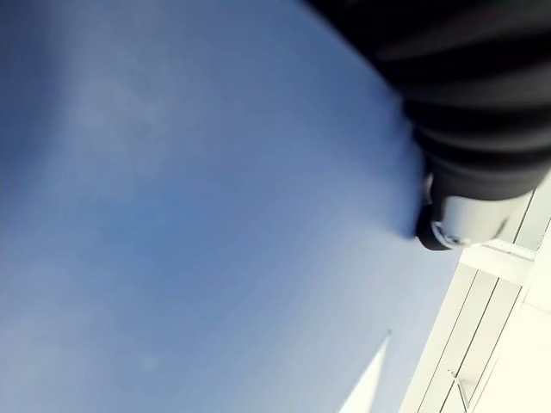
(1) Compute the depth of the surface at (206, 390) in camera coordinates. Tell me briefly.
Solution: Roughly 6.1 cm from the viewpoint.
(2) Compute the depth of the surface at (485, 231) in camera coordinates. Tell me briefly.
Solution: Roughly 11.2 cm from the viewpoint.
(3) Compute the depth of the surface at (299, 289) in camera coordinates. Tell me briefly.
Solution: Roughly 7.4 cm from the viewpoint.
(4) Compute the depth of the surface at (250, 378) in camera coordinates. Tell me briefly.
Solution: Roughly 7.1 cm from the viewpoint.
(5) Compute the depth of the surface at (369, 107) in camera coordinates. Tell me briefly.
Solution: Roughly 7.7 cm from the viewpoint.
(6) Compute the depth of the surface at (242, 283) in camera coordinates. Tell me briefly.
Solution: Roughly 5.8 cm from the viewpoint.
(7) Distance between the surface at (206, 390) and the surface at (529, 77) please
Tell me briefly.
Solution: About 10.5 cm apart.
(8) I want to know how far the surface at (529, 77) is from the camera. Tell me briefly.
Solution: About 6.1 cm.
